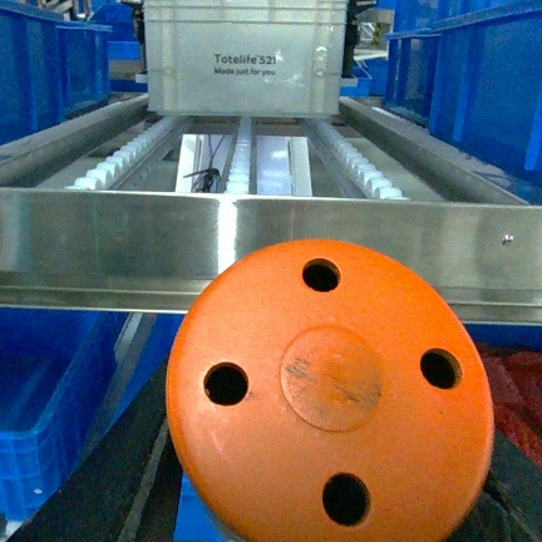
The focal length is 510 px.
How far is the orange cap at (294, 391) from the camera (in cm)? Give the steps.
Physical size ≈ 4.3 cm
Edges: (167, 391), (488, 391)
Apparent size = 488 − 167 = 321 px
Depth = focal length × physical size / apparent size = 510 × 4.3 / 321 = 6.8 cm
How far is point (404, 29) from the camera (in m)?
1.06
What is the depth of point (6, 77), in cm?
61.2
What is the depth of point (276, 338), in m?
0.07
